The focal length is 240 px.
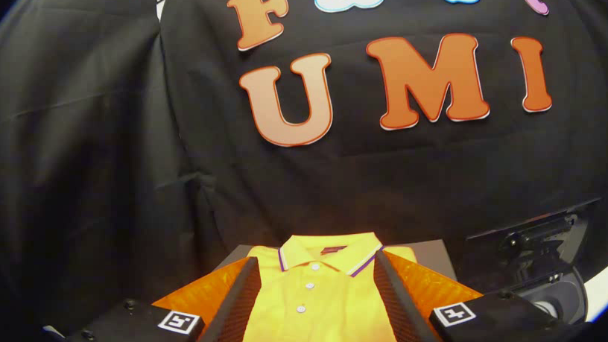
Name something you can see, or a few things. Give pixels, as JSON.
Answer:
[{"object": "yellow polo shirt", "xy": [315, 323]}, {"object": "washing machine", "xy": [557, 296]}]

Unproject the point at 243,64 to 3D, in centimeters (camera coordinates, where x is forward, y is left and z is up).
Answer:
(72.0, 21.1, 41.0)

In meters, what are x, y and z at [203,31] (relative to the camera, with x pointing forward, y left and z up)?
(0.686, 0.387, 0.584)

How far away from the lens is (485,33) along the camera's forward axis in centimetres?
47.1

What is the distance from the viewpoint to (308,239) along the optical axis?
472 millimetres

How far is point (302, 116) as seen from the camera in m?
0.732

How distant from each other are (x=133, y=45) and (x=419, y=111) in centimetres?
98.2

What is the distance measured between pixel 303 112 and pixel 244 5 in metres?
0.523

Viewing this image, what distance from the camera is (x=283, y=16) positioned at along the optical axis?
2.083 feet

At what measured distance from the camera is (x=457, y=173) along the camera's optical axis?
2.159ft

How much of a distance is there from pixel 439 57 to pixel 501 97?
26.0 cm

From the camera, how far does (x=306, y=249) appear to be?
0.429 m

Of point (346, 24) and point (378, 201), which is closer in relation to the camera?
point (346, 24)

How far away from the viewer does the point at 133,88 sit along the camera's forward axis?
0.582 meters

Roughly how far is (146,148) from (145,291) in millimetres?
556

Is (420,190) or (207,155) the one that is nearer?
(420,190)

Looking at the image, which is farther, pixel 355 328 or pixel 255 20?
pixel 255 20

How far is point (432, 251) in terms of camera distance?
347 mm
